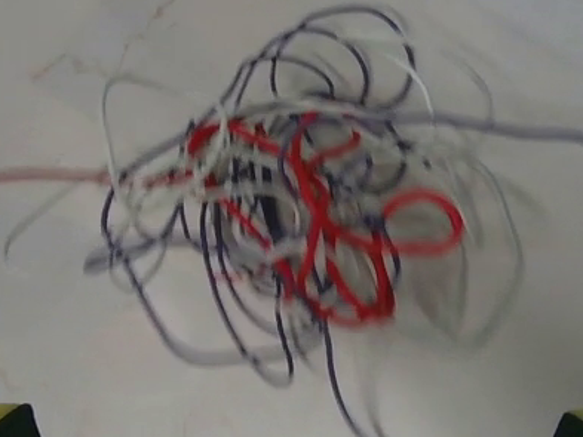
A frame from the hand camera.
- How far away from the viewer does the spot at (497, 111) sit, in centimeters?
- Approximately 19.9 cm.
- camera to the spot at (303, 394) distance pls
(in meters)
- 0.197 m.
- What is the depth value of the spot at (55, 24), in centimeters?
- I'd say 34.8 cm.
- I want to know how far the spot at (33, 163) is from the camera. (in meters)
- I'd estimate 0.312 m.
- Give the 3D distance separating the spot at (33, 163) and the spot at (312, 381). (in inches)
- ~8.0 in
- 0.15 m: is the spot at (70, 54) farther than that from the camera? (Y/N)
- Y
